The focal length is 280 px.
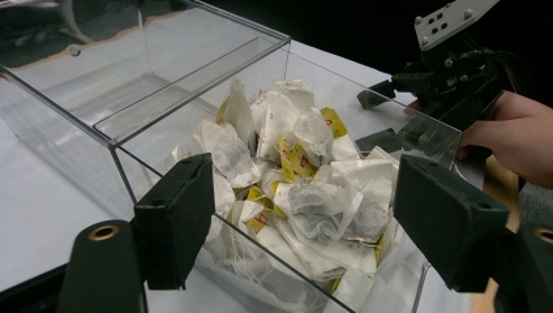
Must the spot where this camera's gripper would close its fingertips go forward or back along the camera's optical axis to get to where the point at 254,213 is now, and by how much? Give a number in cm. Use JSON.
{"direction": "forward", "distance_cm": 5.4}

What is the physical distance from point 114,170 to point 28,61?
7.15 inches

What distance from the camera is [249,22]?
231 millimetres

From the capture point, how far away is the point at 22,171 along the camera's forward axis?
240 millimetres

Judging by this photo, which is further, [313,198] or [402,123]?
[402,123]

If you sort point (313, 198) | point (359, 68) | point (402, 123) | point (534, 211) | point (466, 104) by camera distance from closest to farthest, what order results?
point (313, 198)
point (402, 123)
point (466, 104)
point (359, 68)
point (534, 211)

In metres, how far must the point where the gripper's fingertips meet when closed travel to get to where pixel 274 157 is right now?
0.09

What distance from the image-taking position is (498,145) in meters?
0.25

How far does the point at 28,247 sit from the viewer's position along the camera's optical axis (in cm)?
19.8

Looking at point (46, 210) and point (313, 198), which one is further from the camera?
point (46, 210)

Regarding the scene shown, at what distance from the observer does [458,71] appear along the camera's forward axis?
0.764ft

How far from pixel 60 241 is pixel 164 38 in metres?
0.22

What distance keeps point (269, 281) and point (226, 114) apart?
120 millimetres

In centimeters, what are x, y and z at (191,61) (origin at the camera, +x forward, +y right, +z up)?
(30.2, -9.2, 10.2)

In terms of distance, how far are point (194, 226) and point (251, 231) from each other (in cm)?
8.5

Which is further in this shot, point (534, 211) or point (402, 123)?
point (534, 211)

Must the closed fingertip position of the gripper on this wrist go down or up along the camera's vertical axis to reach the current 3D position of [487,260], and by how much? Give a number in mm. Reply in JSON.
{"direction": "down", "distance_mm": 18}

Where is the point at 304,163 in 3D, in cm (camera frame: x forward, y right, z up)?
(21.6, 2.1, -0.5)

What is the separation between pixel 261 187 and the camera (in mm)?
196

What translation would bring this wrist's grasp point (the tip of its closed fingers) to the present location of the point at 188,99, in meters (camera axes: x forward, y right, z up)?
(0.040, -0.058, 0.038)

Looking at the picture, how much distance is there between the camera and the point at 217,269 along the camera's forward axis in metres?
0.17

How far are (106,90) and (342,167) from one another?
285 mm

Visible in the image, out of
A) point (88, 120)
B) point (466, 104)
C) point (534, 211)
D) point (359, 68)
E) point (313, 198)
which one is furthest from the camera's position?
point (534, 211)

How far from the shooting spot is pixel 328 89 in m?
0.22

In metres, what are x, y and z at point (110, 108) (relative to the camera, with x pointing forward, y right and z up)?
(0.303, -0.179, 0.052)

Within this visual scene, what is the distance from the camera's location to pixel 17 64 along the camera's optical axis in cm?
23.4

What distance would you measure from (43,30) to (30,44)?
0.052 feet
